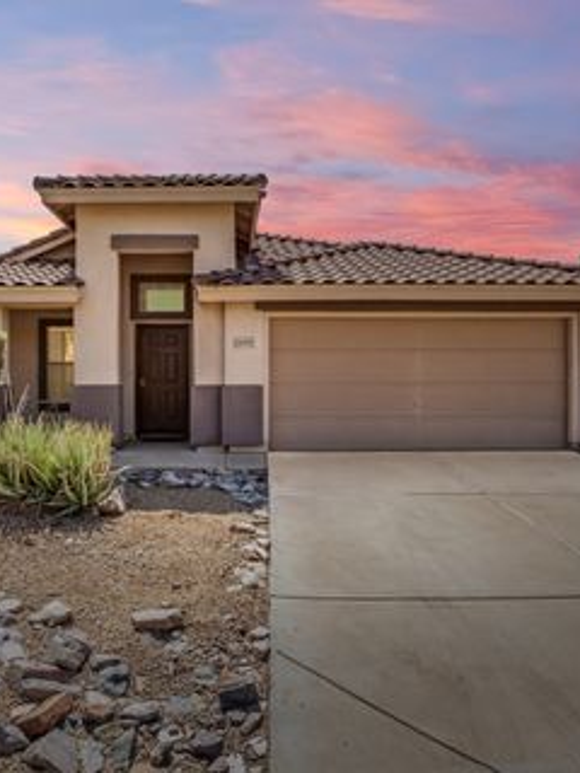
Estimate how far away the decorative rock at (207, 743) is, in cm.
343.8
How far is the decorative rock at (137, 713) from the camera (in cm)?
369.5
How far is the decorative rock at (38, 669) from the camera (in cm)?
406.2
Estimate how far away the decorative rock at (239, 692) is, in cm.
383.2
